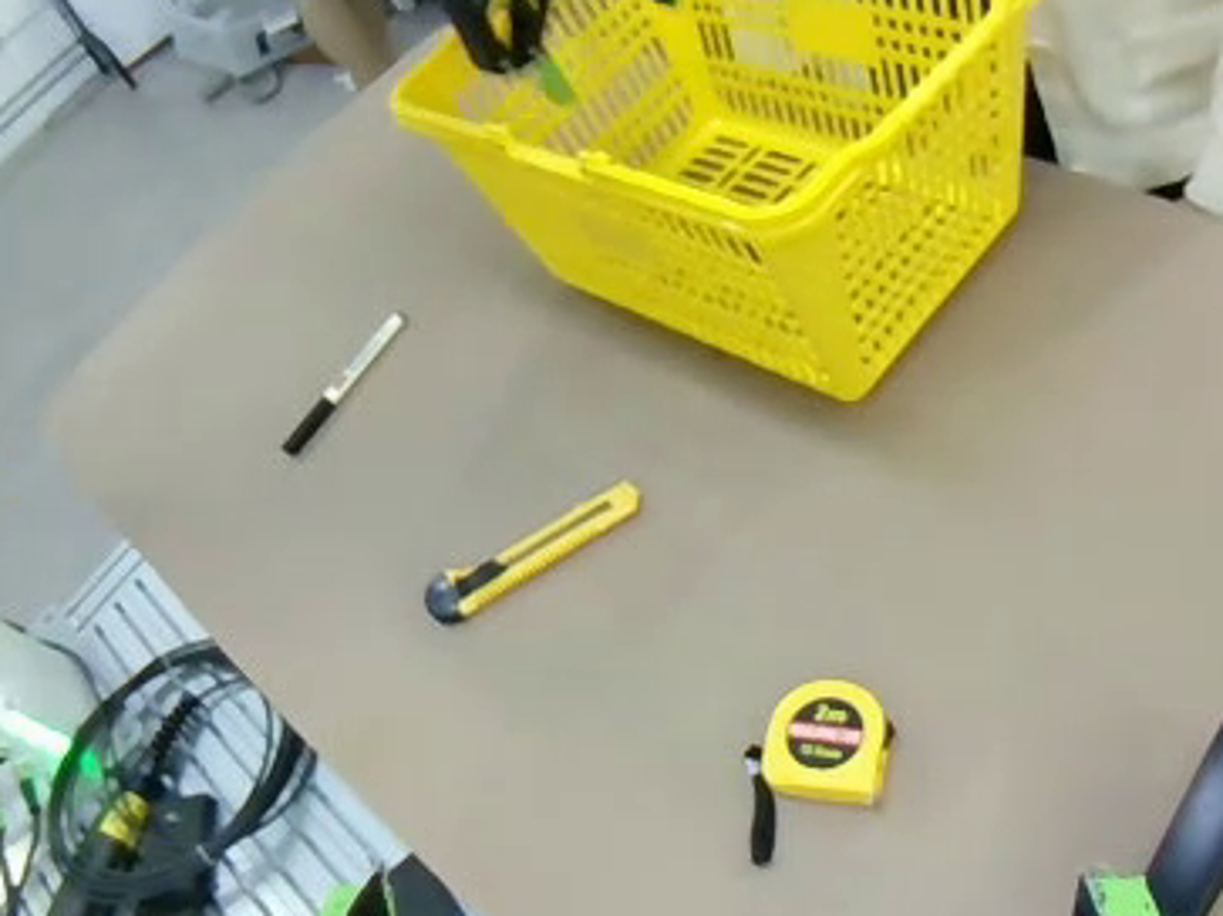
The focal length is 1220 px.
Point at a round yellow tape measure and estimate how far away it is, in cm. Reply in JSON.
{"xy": [830, 732], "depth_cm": 58.3}
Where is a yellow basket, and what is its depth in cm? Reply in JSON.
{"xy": [830, 227], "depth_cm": 58.2}
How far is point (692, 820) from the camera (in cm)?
60.5
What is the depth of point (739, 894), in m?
0.574
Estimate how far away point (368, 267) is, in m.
0.966
